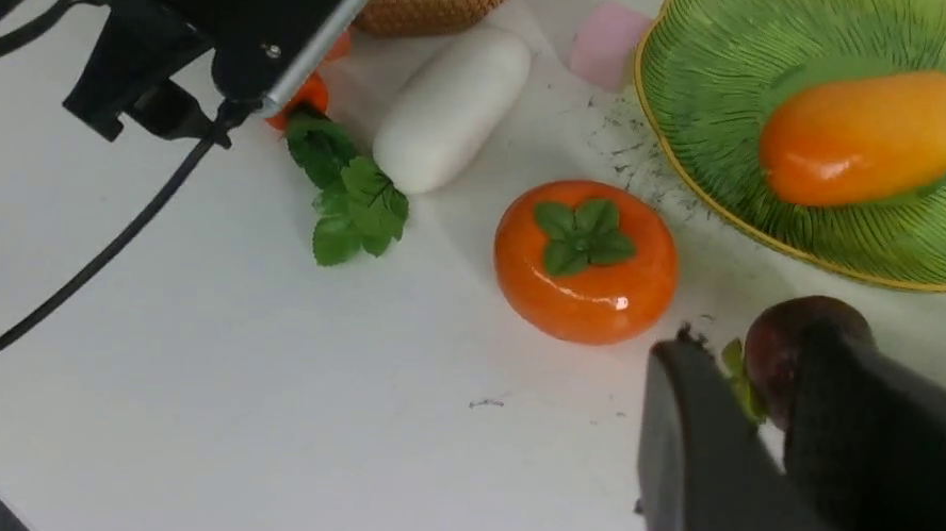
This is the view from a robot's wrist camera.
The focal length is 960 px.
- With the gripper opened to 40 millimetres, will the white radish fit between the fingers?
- no
